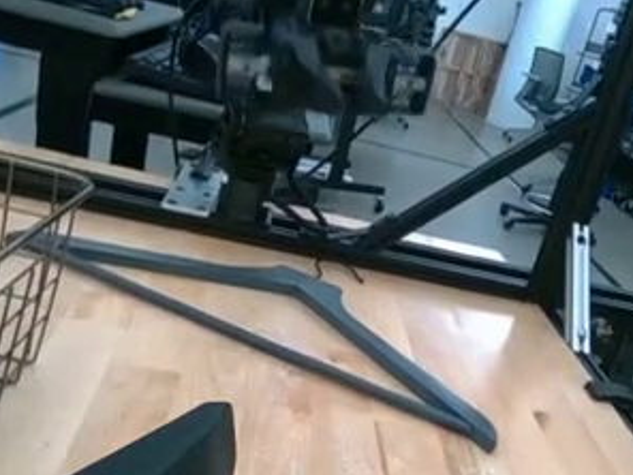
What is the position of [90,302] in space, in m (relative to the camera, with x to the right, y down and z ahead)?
(-0.179, 0.053, 0.568)

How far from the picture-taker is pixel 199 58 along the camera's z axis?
90.5 centimetres

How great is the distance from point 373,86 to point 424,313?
245mm

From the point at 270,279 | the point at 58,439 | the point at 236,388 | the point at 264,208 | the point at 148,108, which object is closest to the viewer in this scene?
the point at 58,439

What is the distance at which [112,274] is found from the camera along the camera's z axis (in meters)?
0.60

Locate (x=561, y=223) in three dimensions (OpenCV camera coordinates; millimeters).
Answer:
(283, -16, 782)

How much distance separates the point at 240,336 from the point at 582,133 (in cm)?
44.8

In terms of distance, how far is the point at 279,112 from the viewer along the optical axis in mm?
585

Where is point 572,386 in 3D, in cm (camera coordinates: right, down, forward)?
(23.9, 13.9, 62.0)

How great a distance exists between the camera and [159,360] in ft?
1.67

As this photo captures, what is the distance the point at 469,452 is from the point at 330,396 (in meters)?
0.11

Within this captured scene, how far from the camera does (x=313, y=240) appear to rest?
777mm

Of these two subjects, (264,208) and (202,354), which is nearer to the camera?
(202,354)

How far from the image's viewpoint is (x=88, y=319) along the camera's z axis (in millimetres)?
541

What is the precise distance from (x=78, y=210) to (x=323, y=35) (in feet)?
1.09

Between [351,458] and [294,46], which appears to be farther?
[294,46]

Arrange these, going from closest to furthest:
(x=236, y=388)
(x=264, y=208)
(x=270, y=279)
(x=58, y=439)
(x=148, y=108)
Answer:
(x=58, y=439) → (x=236, y=388) → (x=270, y=279) → (x=264, y=208) → (x=148, y=108)

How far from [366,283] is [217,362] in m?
0.26

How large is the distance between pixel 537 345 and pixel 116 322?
41.0 cm

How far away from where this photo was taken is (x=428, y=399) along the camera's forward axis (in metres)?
0.53

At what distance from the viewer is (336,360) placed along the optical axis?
0.57 metres

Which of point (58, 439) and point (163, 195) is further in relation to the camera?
point (163, 195)

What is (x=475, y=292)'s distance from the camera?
0.79 meters
